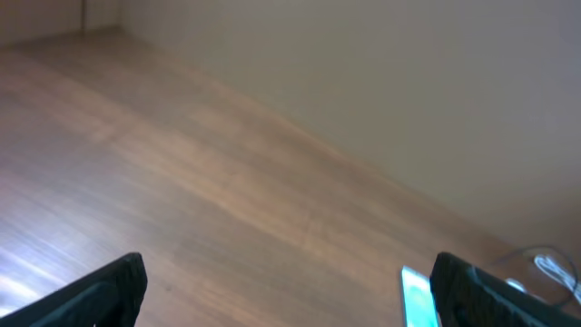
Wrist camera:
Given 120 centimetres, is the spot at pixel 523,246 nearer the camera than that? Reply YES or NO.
YES.
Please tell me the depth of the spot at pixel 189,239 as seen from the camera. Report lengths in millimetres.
420 millimetres.
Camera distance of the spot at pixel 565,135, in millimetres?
666 millimetres.
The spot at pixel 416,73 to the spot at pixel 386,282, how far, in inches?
18.0 inches.
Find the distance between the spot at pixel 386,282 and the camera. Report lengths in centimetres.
53.2 centimetres.
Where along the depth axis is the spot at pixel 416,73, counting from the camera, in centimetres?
66.6 centimetres.
